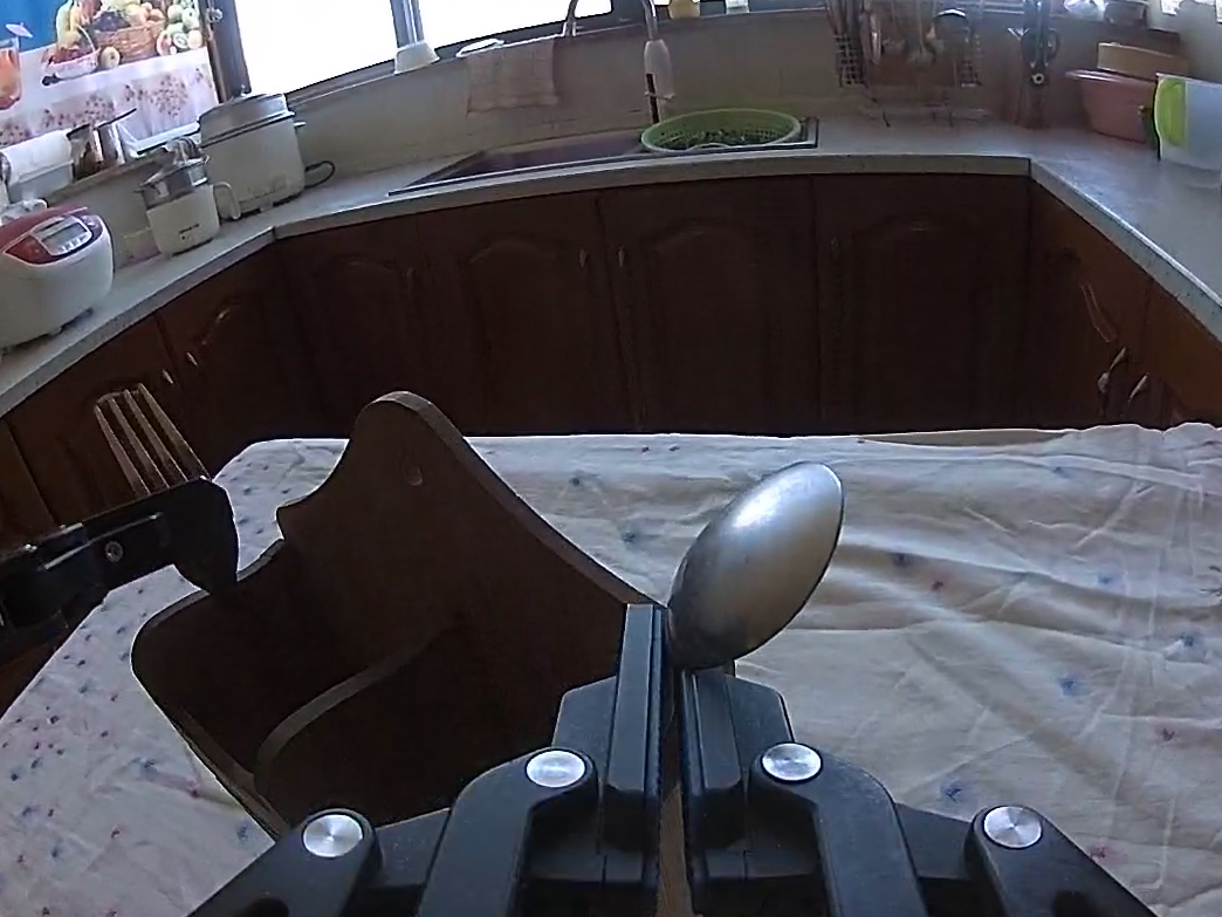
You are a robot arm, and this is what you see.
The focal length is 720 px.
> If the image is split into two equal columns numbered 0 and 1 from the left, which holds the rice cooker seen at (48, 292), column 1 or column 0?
column 0
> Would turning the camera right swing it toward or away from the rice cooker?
away from
